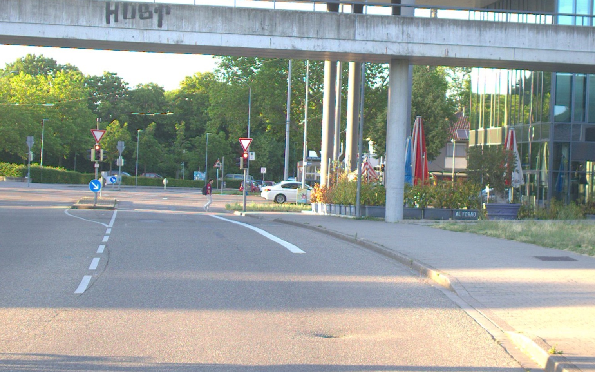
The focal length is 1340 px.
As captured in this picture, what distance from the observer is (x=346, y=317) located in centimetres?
1452

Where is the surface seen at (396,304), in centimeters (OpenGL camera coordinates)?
(118, -140, -1596)

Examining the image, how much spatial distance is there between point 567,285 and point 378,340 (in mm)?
6133

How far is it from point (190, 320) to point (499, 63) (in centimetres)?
3413

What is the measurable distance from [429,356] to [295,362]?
4.03 ft

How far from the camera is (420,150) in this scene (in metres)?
52.9

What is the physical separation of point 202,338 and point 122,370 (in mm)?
2087

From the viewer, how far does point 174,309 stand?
14937mm

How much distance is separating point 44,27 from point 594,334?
32.7m

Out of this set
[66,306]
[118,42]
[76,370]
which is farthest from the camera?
[118,42]

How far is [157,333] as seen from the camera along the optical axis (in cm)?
1276

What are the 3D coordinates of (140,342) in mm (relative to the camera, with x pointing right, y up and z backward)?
(-1424, -1399, -12101)

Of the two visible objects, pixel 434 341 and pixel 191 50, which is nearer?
pixel 434 341

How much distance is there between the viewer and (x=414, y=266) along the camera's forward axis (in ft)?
74.4

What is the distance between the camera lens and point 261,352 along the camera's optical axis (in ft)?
37.8

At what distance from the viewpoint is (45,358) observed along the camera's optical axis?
10.9 meters

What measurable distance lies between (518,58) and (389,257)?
21.0m

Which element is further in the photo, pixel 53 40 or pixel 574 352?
pixel 53 40

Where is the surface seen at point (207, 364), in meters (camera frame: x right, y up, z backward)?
(-0.71, -1.41, -10.66)

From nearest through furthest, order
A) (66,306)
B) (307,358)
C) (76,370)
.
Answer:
1. (76,370)
2. (307,358)
3. (66,306)

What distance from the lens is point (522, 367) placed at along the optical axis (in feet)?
35.4

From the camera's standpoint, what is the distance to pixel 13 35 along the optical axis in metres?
43.1

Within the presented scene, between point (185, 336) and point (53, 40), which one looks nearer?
point (185, 336)
